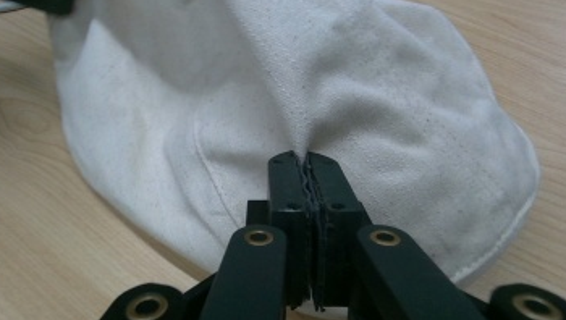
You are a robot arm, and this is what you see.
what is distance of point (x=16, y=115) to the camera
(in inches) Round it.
8 in
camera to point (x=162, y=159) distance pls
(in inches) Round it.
6 in
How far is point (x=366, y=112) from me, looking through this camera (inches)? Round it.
5 in
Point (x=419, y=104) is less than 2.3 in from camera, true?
no
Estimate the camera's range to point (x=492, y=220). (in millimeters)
130 mm
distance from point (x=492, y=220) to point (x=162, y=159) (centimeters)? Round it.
14 cm
